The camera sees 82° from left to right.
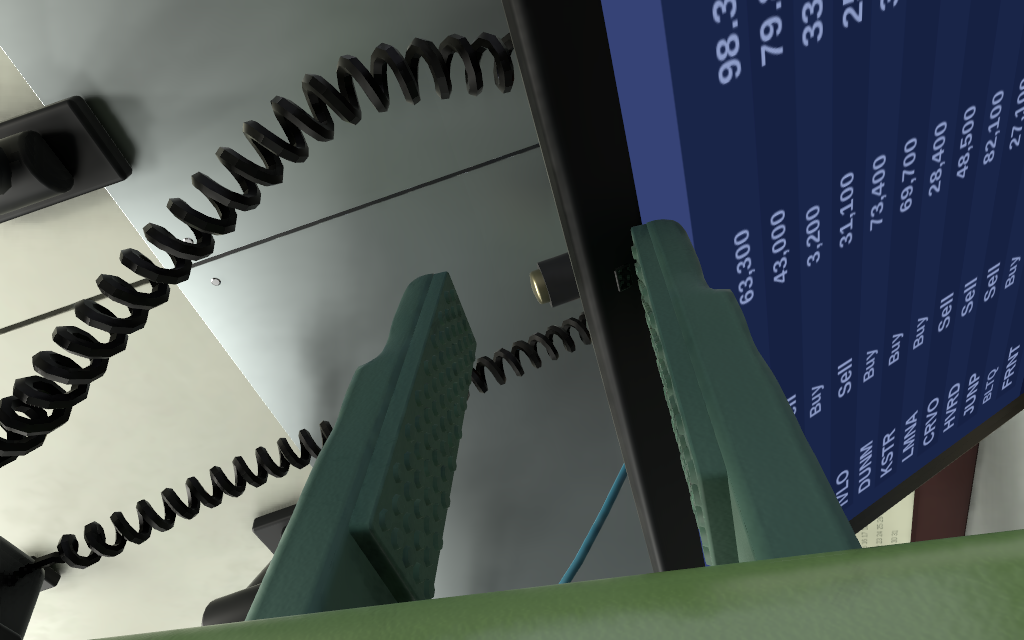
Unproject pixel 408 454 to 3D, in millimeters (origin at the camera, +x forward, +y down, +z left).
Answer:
(91, 21, 16)

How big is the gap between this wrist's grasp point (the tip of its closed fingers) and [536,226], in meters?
0.391

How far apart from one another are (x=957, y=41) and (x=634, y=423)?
4.99 inches

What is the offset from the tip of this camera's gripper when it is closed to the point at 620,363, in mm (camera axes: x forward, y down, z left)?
(-4, 24, -17)

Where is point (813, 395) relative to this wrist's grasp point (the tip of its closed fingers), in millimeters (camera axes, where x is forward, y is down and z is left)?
(37, 37, -85)

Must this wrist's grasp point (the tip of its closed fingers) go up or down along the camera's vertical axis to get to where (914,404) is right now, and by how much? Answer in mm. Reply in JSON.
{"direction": "down", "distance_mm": 44}

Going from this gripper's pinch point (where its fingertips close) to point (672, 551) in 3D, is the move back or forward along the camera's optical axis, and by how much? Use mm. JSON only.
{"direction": "forward", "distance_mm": 37}

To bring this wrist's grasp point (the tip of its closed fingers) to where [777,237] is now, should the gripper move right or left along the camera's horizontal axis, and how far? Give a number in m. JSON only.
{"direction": "right", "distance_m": 0.058}

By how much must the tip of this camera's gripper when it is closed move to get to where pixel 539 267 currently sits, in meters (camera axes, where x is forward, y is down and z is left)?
(0.306, -0.027, -0.012)

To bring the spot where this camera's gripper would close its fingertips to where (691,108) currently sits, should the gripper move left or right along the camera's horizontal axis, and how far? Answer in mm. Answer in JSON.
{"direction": "right", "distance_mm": 28}

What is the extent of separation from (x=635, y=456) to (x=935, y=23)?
0.130m

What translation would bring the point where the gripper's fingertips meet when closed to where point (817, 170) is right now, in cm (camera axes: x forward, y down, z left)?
(-0.1, -2.4, -6.6)

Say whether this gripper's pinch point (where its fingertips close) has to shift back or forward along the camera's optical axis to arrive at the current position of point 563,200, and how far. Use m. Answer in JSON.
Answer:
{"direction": "back", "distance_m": 0.026}

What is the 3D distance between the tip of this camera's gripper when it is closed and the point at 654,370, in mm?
38

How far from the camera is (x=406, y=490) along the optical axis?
0.088m

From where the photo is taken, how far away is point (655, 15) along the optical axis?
110 millimetres

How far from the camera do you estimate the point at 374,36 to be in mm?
422

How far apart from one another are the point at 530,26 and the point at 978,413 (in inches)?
9.84

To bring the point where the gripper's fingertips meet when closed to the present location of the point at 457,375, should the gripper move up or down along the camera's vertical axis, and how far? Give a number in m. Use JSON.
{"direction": "down", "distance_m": 0.025}

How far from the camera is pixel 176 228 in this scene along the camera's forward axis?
47.0cm
